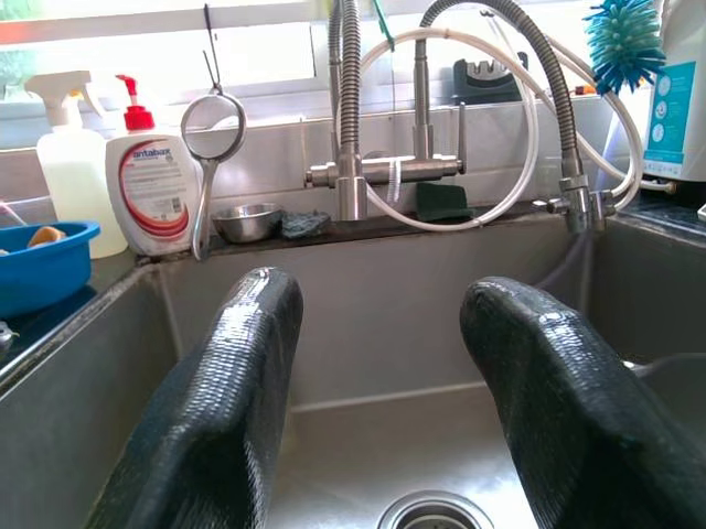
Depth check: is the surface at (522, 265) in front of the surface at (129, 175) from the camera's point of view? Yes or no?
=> No.
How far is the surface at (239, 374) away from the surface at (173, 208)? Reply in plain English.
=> That's roughly 0.470 metres.
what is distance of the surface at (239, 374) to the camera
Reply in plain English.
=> About 0.060 metres.
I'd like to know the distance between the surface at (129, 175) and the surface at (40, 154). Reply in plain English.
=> Roughly 0.102 metres.
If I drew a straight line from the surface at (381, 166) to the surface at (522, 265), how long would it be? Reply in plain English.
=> My estimate is 0.213 metres.
